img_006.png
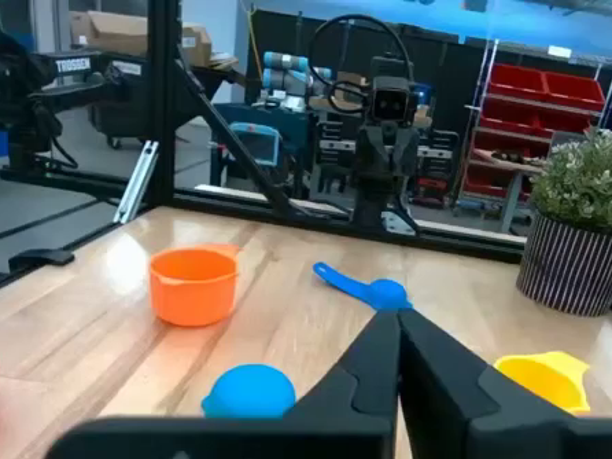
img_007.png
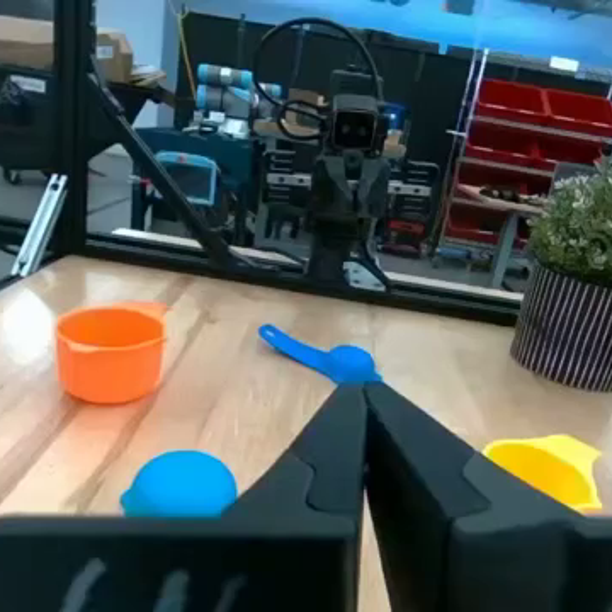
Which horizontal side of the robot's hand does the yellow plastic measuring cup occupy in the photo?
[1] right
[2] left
[1] right

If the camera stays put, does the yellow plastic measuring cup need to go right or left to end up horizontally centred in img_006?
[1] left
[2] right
[1] left

